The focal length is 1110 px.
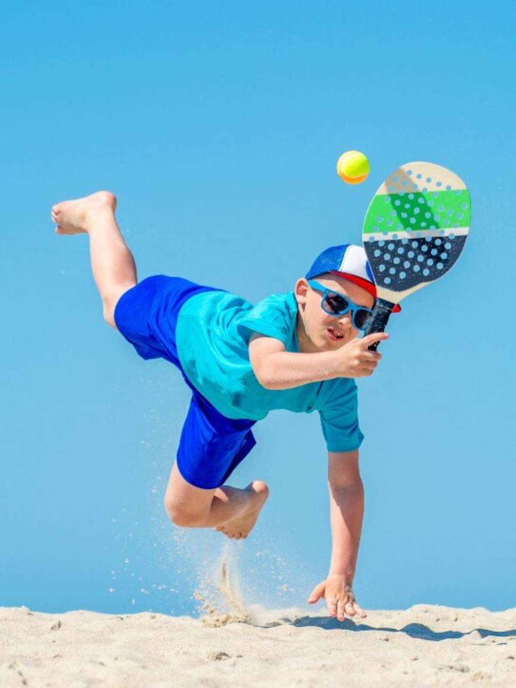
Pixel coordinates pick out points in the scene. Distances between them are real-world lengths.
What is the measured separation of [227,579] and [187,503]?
0.76 metres

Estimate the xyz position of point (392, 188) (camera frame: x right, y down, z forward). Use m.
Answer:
(0.63, -0.73, 5.24)

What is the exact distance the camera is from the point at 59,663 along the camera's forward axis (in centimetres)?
495

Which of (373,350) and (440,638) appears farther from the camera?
(440,638)

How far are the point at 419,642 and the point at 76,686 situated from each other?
180 centimetres

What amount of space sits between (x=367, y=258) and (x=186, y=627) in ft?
7.22

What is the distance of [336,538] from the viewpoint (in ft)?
20.2

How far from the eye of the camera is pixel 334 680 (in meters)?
4.55

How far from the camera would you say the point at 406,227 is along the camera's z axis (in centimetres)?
522

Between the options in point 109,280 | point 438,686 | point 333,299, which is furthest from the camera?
point 109,280

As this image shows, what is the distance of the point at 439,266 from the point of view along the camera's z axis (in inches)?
203

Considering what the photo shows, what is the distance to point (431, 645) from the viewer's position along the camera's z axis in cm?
537

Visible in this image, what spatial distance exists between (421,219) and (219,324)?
4.31ft

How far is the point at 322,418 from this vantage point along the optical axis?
6191 mm

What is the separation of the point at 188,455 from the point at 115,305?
1.00m

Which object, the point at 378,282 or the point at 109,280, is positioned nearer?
the point at 378,282

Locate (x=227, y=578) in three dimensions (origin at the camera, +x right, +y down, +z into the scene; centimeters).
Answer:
(-19, 147, 700)

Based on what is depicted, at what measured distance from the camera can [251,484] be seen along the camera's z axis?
6.90m

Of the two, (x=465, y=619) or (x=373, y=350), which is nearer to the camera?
(x=373, y=350)

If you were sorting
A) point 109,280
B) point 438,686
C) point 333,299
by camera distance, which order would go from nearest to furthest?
point 438,686
point 333,299
point 109,280

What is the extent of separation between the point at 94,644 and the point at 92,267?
8.13ft

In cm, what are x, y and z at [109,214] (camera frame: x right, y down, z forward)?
(-94, -83, 711)

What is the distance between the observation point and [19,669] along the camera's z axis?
16.0ft
